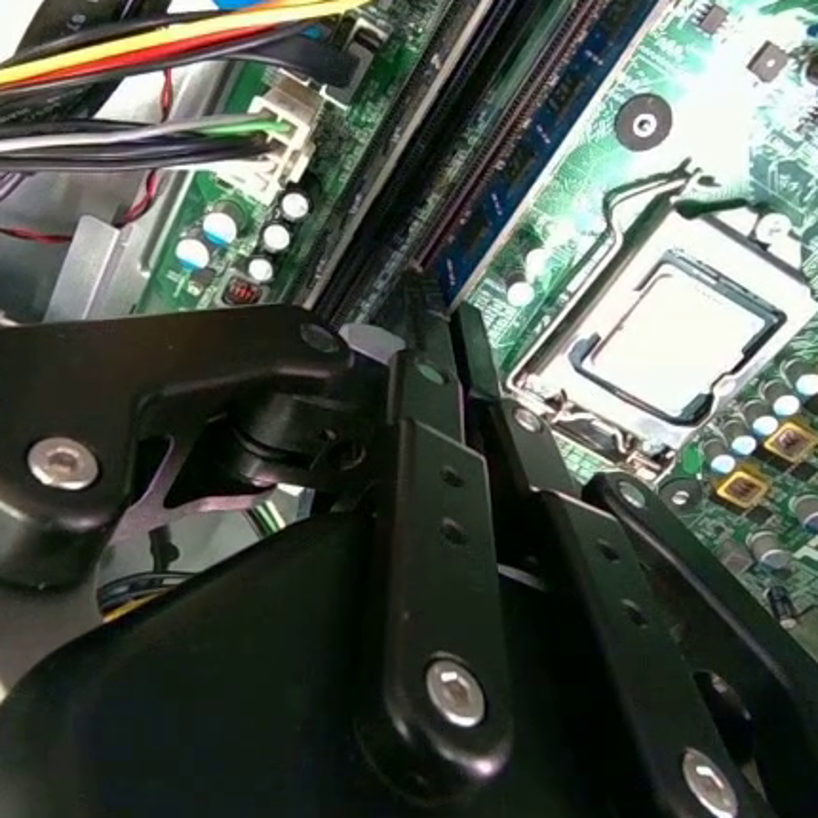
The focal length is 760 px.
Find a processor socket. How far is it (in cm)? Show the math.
Position in the image: (695, 305)
Edges: (575, 439), (749, 240)
Apparent span = √((749 - 575)² + (439 - 240)²) = 264 px
Real span ≈ 6.5 cm
Distance = focal length × real span / apparent span = 760 × 6.5 / 264 = 18.7 cm
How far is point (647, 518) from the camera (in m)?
0.118
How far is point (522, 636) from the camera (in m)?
0.087
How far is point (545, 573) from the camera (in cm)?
9.8
